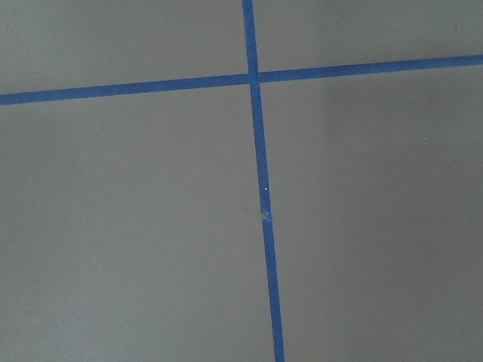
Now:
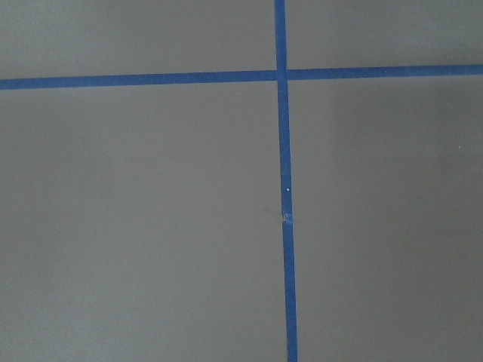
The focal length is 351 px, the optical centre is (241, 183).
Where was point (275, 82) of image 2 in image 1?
[248, 85]
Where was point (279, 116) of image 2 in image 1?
[254, 118]
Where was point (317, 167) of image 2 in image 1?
[292, 165]
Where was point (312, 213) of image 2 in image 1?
[291, 210]
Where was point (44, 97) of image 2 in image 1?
[22, 112]
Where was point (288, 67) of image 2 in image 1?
[259, 70]
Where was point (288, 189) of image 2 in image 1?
[266, 188]
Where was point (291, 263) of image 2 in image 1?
[273, 258]
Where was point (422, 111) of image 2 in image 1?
[390, 107]
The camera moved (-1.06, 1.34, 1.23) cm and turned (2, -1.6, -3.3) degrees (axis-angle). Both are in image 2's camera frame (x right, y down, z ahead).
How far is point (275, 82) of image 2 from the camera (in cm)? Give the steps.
Same point in image 1: (248, 85)
Lens distortion: small
Corrected for the turn = (248, 85) rotated by (-2, 1.6, 3.3) degrees = (263, 99)
Disparity in y = 99 - 82 = 17 px
Pixels from centre = 99 - 183 = -84 px
Depth = (focal length * move down - pixels from centre * move ahead) / disparity = (351 * 1.34 - (-84) * 1.23) / 17 = (470.34 - (-103.32)) / 17 = 573.66 / 17 = 33.7 cm
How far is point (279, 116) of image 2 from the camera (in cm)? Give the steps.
Same point in image 1: (254, 118)
Lens distortion: small
Corrected for the turn = (254, 118) rotated by (-2, 1.6, 3.3) degrees = (267, 132)
Disparity in y = 132 - 116 = 16 px
Pixels from centre = 132 - 183 = -51 px
Depth = (focal length * move down - pixels from centre * move ahead) / disparity = (351 * 1.34 - (-51) * 1.23) / 16 = (470.34 - (-62.73)) / 16 = 533.07 / 16 = 33.3 cm
